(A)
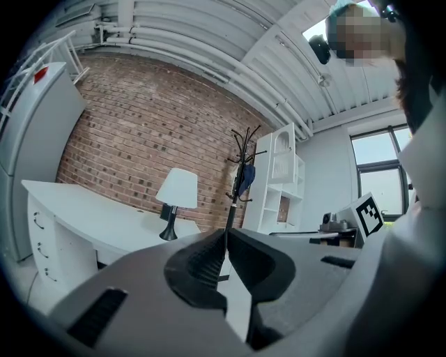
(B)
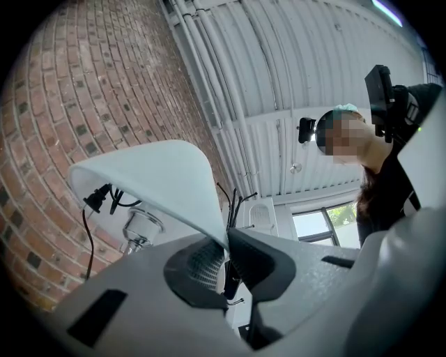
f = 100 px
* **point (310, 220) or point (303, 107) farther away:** point (310, 220)
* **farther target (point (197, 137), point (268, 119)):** point (268, 119)
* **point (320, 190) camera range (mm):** 2038
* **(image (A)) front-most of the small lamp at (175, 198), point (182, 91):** small lamp at (175, 198)
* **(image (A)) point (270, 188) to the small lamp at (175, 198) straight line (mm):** 989
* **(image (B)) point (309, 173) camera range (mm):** 1869
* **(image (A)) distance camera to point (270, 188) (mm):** 1107
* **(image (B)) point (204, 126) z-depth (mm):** 1162
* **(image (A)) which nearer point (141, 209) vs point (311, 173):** point (141, 209)
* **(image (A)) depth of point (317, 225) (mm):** 1181
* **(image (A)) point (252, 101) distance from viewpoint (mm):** 1441
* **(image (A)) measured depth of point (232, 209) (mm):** 821
